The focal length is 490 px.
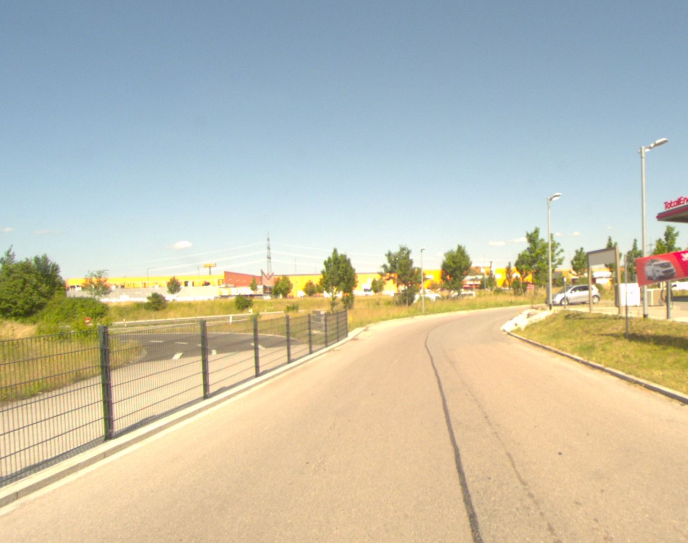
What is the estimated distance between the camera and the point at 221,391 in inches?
425

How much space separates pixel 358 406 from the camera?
8.00 m

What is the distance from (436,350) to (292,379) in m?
6.07

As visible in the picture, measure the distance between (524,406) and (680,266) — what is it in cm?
560

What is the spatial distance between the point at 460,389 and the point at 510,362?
377 cm

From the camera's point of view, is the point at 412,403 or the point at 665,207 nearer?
the point at 412,403

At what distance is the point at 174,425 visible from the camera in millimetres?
7373

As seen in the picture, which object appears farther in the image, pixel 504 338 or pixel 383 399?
pixel 504 338

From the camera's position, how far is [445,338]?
20.9 metres

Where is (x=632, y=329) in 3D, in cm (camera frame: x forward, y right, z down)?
(1219, 802, 157)

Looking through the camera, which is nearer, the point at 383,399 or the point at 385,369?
the point at 383,399

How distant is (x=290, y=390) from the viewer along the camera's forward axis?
1019 cm

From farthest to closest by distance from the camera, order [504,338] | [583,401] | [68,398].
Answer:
[504,338] > [68,398] > [583,401]

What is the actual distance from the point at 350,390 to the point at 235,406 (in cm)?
214

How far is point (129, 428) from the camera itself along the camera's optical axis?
312 inches

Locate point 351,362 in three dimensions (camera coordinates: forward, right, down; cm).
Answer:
(1440, 33, 271)

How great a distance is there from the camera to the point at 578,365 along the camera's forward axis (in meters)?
10.4

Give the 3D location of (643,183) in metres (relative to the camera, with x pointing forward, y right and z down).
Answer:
(12.57, 8.43, -2.50)

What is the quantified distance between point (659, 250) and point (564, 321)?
31.2m

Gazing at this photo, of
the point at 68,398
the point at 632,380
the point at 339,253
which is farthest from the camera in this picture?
the point at 339,253

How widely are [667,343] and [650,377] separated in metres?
2.56

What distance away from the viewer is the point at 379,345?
19.6m

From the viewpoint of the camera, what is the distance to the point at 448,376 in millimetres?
10561
